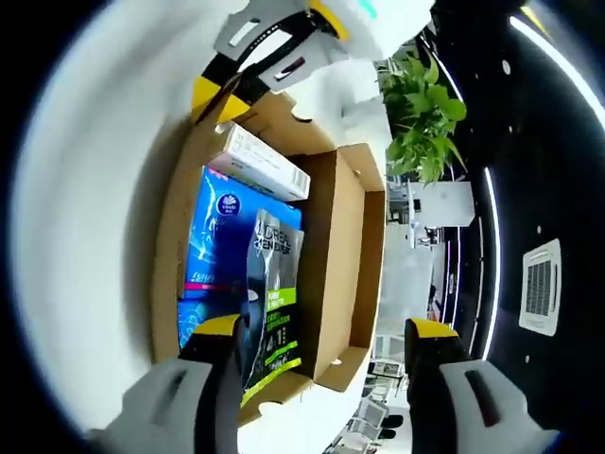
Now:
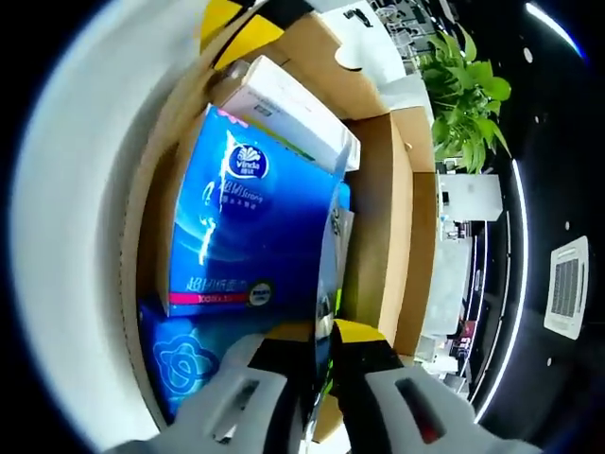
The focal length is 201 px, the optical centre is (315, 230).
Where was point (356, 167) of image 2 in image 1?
[305, 197]
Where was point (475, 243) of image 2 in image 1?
[449, 248]
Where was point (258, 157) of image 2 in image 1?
[235, 201]
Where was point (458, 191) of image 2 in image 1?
[430, 198]
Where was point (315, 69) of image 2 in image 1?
[276, 121]
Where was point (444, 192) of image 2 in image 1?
[416, 200]
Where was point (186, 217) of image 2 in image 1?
[195, 240]
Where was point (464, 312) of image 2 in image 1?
[439, 314]
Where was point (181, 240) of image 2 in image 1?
[193, 253]
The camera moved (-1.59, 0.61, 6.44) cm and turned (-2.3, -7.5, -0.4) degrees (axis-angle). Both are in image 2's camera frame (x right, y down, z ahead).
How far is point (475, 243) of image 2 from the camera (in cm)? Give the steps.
Same point in image 1: (449, 248)
Lens distortion: too large to triangulate
Estimated depth ≈ 373.4 cm
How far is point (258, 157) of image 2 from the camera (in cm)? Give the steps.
Same point in image 1: (235, 201)
Lens distortion: too large to triangulate
Estimated depth ≈ 9.3 cm
